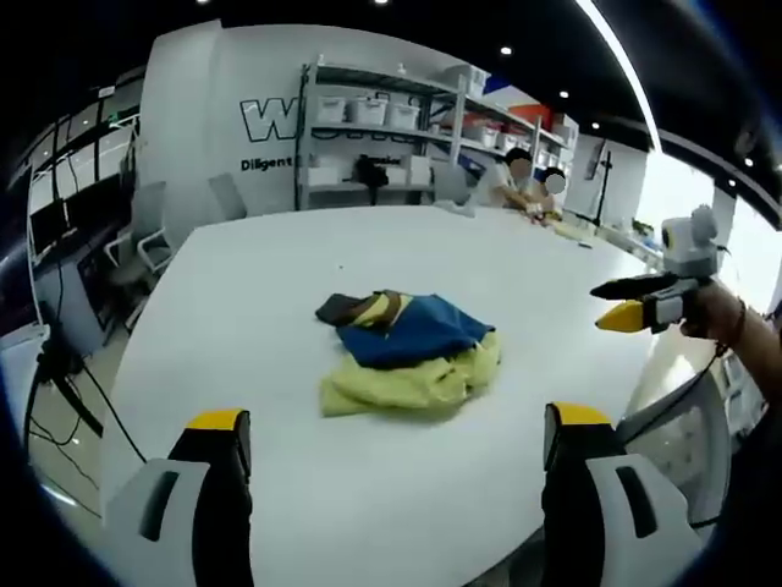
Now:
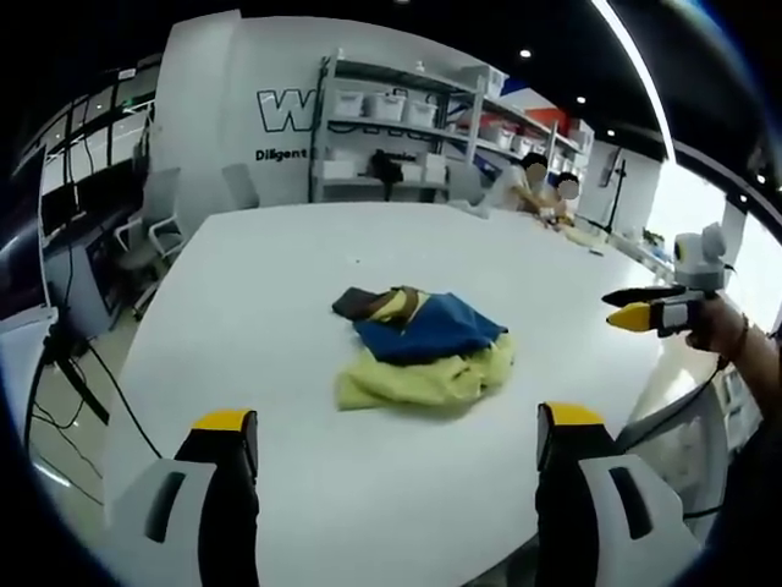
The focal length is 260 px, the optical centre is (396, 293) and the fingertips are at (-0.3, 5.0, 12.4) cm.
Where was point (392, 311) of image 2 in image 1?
[374, 315]
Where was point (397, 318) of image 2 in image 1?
[380, 322]
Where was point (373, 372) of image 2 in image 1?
[357, 378]
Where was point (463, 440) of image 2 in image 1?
[453, 443]
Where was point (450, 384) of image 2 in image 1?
[434, 387]
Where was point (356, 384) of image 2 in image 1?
[339, 391]
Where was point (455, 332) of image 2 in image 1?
[438, 333]
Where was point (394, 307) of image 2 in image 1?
[376, 311]
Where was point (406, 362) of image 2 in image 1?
[390, 366]
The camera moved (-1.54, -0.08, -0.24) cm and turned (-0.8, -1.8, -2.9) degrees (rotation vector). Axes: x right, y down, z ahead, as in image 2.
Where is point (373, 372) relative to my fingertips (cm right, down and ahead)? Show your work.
In image 1: (357, 378)
Lens distortion: too large to triangulate
Depth: about 31.3 cm
Right of the camera: about -2.9 cm
Down from the camera: about 9.9 cm
Offset = (right, down, depth) - fingertips = (-2.9, 9.9, 31.3) - (-0.3, 5.0, 12.4) = (-2.6, 4.9, 18.9) cm
Between the fingers? no
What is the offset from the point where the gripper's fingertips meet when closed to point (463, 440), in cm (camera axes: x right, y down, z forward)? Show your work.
In image 1: (453, 443)
Lens distortion: too large to triangulate
Depth: about 24.8 cm
Right of the camera: about 7.4 cm
Down from the camera: about 16.4 cm
Offset = (right, down, depth) - fingertips = (7.4, 16.4, 24.8) - (-0.3, 5.0, 12.4) = (7.7, 11.4, 12.4) cm
Between the fingers? no
